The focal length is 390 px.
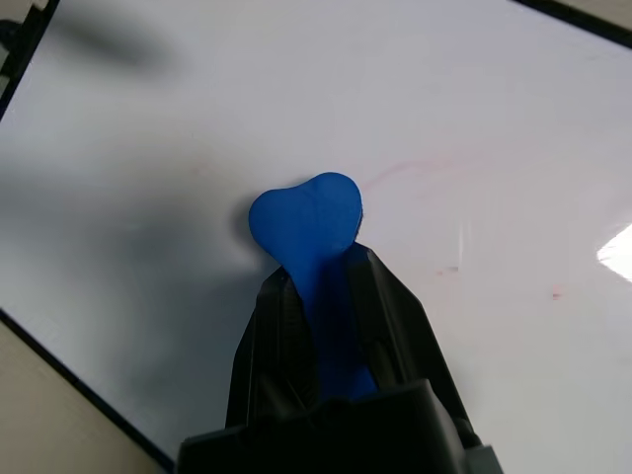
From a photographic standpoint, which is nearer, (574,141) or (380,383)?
(380,383)

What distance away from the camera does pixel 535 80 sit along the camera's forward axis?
14.6cm

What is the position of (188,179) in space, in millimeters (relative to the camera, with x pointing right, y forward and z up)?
(-55, 173, 26)

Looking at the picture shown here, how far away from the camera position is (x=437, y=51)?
0.153m

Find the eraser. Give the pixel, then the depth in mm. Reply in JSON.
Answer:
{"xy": [304, 222], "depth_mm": 128}

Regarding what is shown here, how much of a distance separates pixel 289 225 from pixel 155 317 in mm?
89

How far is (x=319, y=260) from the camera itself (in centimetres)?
12.6

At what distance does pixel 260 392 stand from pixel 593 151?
14.5cm

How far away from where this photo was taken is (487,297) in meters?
0.150

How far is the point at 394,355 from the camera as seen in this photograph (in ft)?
0.270

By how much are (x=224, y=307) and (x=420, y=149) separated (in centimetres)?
10.6

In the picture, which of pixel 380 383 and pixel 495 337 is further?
pixel 495 337

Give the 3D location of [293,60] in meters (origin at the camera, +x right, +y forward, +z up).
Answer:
(-0.007, 0.165, 0.075)

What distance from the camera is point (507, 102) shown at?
148 millimetres

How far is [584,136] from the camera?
143 millimetres

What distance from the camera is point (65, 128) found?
0.185 meters

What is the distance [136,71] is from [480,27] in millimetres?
150
